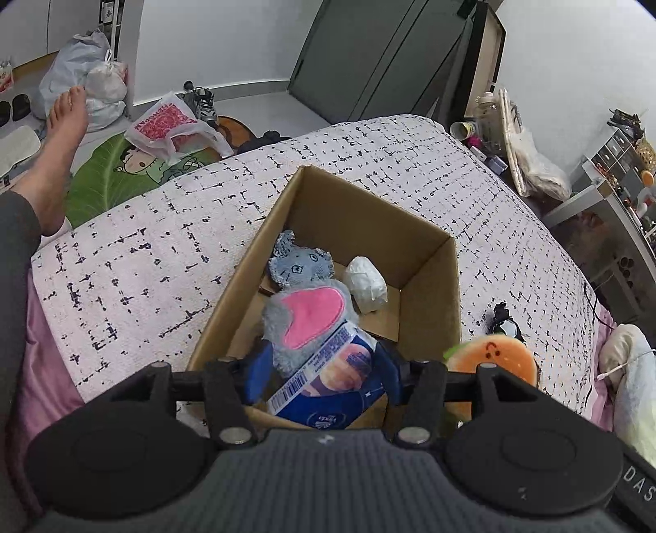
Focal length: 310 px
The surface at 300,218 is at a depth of 28 centimetres.
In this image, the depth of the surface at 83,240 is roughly 21 centimetres.
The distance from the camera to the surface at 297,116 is 137 centimetres.
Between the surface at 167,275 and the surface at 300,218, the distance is 13 centimetres.
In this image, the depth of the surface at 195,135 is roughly 90 centimetres.
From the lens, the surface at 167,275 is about 24 centimetres away.
